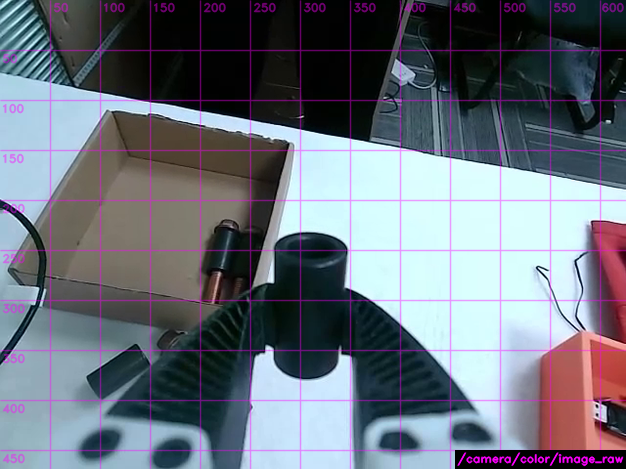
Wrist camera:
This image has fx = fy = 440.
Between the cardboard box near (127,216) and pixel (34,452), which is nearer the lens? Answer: Pixel (34,452)
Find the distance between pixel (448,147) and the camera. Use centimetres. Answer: ~135.0 centimeters
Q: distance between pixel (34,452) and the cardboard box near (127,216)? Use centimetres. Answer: ~17.0 centimeters
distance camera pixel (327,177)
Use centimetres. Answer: ~39.7 centimeters
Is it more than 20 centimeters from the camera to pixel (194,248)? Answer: Yes
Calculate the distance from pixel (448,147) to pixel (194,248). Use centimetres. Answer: ~115.7 centimeters
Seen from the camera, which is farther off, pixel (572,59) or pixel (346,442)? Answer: Pixel (572,59)
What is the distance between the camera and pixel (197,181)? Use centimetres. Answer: ~37.6 centimeters
